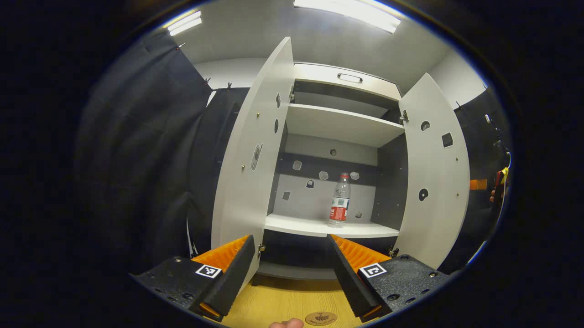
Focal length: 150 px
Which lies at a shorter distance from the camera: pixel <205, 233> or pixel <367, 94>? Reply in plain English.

It's pixel <367, 94>.

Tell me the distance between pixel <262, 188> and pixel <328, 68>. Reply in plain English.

Around 60.5 centimetres.

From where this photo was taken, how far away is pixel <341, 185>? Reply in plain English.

About 48.1 centimetres.

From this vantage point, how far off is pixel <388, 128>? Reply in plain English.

The depth is 45.4 centimetres.

